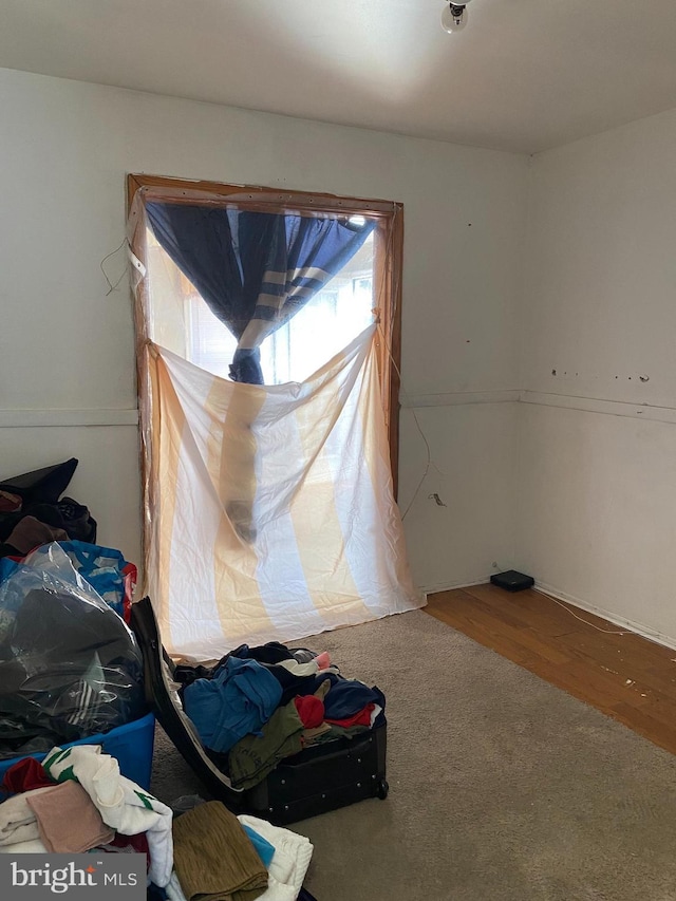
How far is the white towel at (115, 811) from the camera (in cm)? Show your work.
Edges: (51, 750), (172, 876)
Real size ≈ 37.2 cm
Size in the image = √((172 − 51)² + (876 − 750)²) = 175 px
Focal length ≈ 720 px
Depth = focal length × real size ÷ size in the image = 720 × 37.2 ÷ 175 = 153.1 cm
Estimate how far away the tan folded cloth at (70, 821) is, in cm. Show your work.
Edges: (58, 784), (84, 852)
Real size ≈ 14.8 cm
Size in the image = √((84 − 58)² + (852 − 784)²) = 73 px
Depth = focal length × real size ÷ size in the image = 720 × 14.8 ÷ 73 = 146.0 cm
